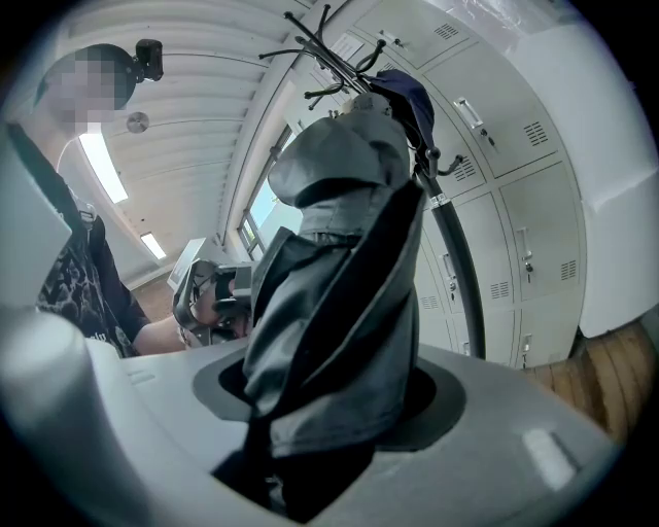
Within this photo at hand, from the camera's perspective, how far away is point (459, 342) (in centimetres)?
53.5

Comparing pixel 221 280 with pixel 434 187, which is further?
pixel 434 187

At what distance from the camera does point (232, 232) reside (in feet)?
11.94

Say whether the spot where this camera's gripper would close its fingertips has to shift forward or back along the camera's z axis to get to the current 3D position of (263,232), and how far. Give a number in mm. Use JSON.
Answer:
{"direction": "forward", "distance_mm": 2875}

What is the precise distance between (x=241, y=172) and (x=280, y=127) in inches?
37.55

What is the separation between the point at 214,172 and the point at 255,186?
760mm

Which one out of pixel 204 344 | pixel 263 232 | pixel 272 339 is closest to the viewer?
pixel 272 339

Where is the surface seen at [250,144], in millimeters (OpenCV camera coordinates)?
(-1017, -1547, 1666)

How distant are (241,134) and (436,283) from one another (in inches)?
100.81

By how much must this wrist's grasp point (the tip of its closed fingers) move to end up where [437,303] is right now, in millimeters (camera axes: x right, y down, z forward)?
(472, 127, 460)

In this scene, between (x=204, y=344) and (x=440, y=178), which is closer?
(x=204, y=344)

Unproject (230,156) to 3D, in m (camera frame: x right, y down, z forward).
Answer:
(-1.459, -1.562, 1.862)

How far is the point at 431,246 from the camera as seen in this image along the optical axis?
0.51 m

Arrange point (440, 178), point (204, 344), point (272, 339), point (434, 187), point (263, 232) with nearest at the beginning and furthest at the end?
1. point (272, 339)
2. point (204, 344)
3. point (434, 187)
4. point (440, 178)
5. point (263, 232)

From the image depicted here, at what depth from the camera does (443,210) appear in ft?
0.90

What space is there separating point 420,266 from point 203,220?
404.3 cm

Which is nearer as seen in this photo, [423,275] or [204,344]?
[204,344]

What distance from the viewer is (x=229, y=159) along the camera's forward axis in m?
1.89

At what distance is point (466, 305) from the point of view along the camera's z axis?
305mm

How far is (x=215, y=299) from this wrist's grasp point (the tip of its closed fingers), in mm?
98

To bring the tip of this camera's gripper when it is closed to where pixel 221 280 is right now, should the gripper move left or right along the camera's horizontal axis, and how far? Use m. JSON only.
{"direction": "left", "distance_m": 0.092}

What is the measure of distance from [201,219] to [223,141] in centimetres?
202.4

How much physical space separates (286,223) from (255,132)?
4.426ft

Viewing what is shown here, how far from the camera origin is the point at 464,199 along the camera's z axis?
1.246ft

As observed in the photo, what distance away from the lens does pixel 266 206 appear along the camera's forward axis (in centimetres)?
259.2

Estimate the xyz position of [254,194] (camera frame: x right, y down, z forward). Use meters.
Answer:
(-1.369, -1.264, 2.666)

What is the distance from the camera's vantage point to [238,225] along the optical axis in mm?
3643
